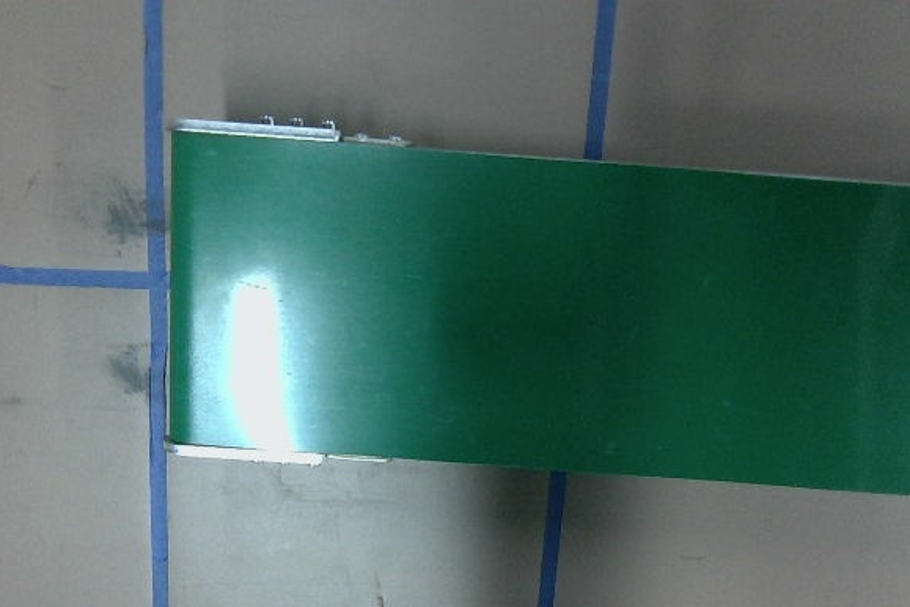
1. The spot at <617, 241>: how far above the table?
6.3cm
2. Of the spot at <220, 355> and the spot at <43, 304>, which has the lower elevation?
the spot at <43, 304>
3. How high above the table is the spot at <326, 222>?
6.4cm
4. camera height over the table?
41.6cm
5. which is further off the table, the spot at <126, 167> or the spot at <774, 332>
the spot at <774, 332>
